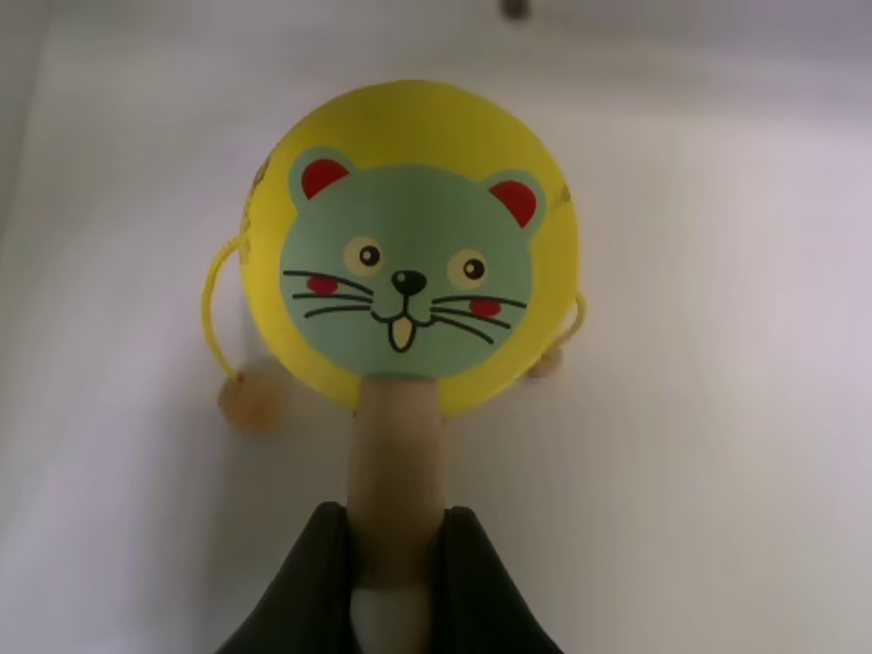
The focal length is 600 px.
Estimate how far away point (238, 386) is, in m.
0.126
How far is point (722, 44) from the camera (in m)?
0.160
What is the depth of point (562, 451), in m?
0.131
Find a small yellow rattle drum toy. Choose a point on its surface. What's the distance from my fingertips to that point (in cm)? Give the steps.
Where the fingertips would meet: pixel (394, 515), depth ≈ 9.9 cm
Small yellow rattle drum toy: pixel (406, 244), depth ≈ 9.5 cm
Ahead = object depth - fingertip depth = 9.5 - 9.9 = -0.4 cm
Right of the fingertips ≈ 0.2 cm
Down from the fingertips ≈ -4.5 cm
Distance = √(ahead² + right² + down²) = √((-0.4)² + 0.2² + (-4.5)²) = 4.5 cm
